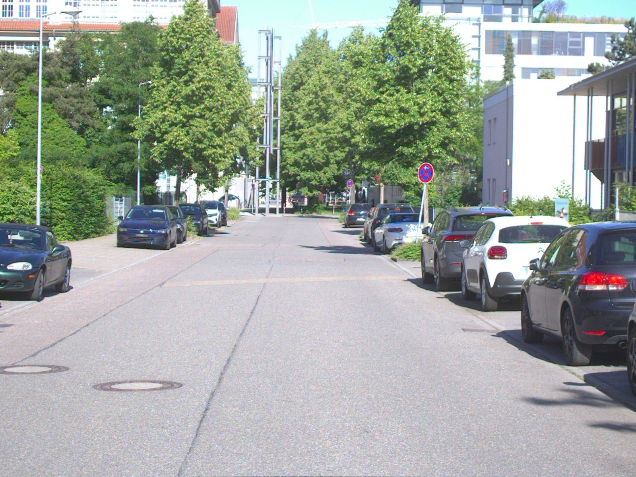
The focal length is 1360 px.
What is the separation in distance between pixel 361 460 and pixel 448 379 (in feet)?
14.6

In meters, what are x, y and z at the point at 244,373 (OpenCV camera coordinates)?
(-0.70, 1.27, 12.91)

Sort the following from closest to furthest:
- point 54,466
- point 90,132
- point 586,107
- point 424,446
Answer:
point 54,466, point 424,446, point 90,132, point 586,107

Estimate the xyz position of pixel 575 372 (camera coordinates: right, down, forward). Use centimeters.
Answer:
(260, 135, 1379)

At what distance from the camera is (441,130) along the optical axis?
1615 inches

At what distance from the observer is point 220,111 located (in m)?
55.7

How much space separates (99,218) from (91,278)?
2301 centimetres

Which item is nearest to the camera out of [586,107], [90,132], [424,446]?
[424,446]

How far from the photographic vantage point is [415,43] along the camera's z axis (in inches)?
1587

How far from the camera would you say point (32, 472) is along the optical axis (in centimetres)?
820

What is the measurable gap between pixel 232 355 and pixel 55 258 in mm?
8571

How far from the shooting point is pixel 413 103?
39798 millimetres

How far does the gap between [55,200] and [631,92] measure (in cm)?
2920

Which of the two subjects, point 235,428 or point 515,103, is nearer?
point 235,428

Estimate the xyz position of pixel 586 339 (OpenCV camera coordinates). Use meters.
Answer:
(2.67, 1.00, 13.61)

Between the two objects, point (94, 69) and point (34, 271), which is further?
point (94, 69)

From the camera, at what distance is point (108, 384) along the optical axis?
1211cm

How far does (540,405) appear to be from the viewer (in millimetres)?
11306

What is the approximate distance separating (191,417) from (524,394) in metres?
3.27

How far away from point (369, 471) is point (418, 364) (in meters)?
5.99

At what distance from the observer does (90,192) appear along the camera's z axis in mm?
49568

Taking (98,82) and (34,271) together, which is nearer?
(34,271)

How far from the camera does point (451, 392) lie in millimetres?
11965
